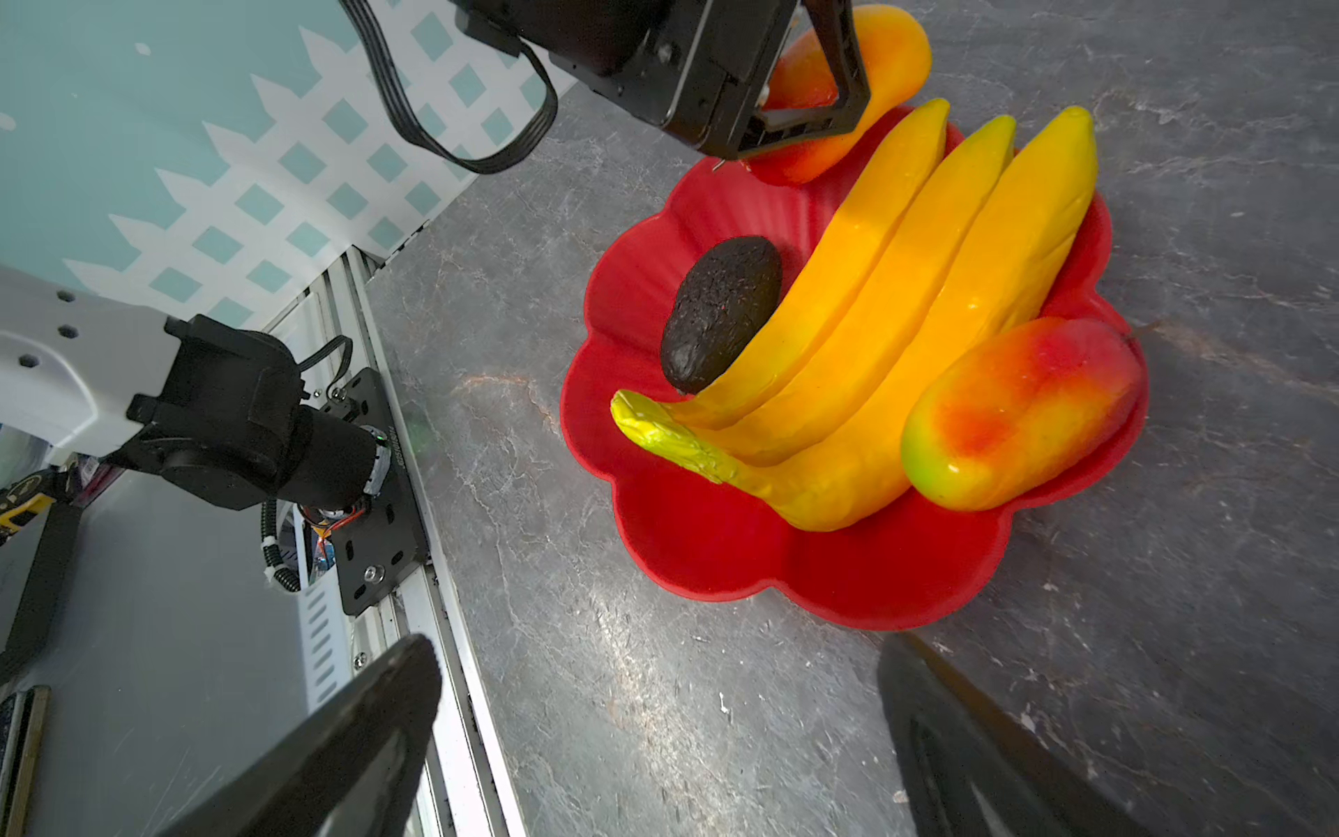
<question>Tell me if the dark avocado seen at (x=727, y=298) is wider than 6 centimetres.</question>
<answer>Nope</answer>
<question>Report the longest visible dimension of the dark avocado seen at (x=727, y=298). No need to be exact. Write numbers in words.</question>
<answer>Nine centimetres</answer>
